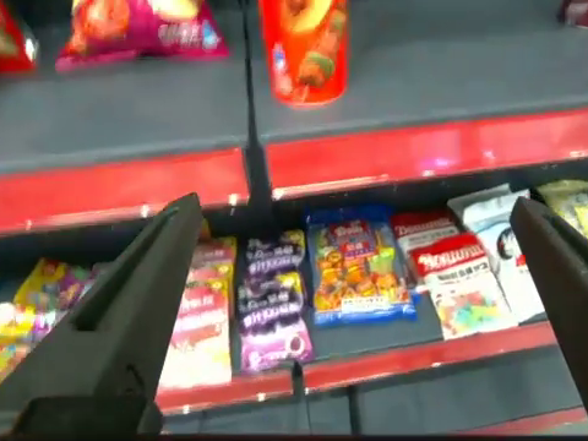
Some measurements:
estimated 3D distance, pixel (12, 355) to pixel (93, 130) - 515 millimeters
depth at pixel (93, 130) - 326 millimeters
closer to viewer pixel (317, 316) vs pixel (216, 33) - pixel (216, 33)
